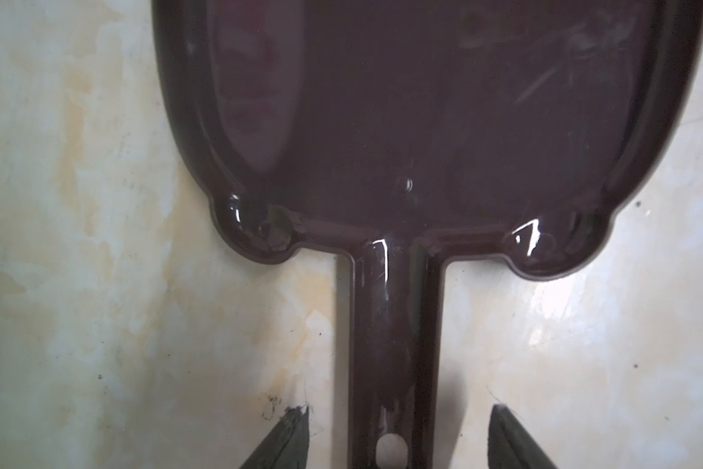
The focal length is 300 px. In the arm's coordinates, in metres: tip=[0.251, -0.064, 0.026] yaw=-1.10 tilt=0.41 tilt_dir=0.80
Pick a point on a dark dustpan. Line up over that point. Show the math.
Dark dustpan: at (405, 135)
Spot straight below the gripper: (397, 399)
Offset right in the image ≈ 0.003 m
Offset up in the image ≈ 0.089 m
Image right, in the arm's axes = (cos(yaw), sin(yaw)) = (cos(-1.10), sin(-1.10)) = (0.454, -0.891)
Image up, in the arm's axes = (-sin(yaw), cos(yaw)) = (0.891, 0.454)
Move = offset right · image right + offset up · image up = 0.003 · (0.454, -0.891) + 0.089 · (0.891, 0.454) = (0.081, 0.038) m
Goal = tip + move = (0.251, -0.064) + (0.081, 0.038) = (0.332, -0.026) m
Length of the move = √(0.081² + 0.038²) = 0.089 m
Lined up before the move (within 0.02 m)? 0.089 ≥ 0.02, so no
